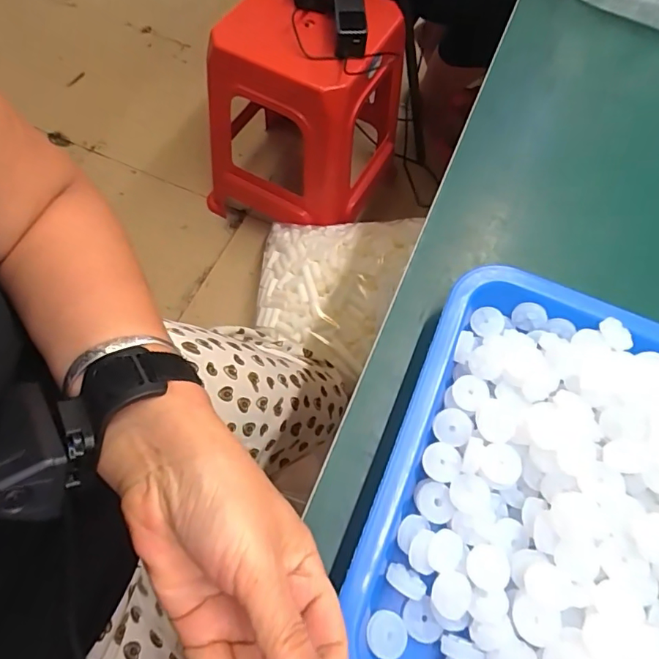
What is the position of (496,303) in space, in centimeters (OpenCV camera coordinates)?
(11.2, -1.9, 32.8)

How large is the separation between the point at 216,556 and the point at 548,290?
254 mm

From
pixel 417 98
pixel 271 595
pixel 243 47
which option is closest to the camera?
pixel 271 595

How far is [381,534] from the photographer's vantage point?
0.261 m

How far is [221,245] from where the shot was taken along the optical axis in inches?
48.98

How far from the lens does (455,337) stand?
0.304m

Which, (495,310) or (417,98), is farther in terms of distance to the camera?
(417,98)

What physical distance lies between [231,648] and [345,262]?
78.1cm

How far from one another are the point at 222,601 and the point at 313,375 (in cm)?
44.0

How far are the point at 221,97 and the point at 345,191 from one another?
1.112ft

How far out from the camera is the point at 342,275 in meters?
0.940

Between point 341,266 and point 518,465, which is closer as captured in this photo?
point 518,465

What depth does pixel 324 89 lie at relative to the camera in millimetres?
811

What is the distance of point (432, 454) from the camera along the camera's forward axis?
0.923ft

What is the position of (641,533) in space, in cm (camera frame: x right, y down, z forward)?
(15.8, 10.2, 26.2)

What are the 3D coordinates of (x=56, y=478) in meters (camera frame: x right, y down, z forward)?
(-0.120, 0.065, 0.209)

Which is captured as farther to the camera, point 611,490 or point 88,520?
point 88,520

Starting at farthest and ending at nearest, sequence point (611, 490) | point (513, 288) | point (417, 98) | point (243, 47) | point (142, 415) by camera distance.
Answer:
point (417, 98), point (243, 47), point (513, 288), point (611, 490), point (142, 415)

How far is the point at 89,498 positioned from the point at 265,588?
0.682ft

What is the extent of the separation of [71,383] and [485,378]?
0.236m

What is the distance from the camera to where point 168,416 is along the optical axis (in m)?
0.227

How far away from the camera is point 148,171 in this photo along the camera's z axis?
4.240 ft

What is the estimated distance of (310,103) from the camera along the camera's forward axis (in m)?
0.852
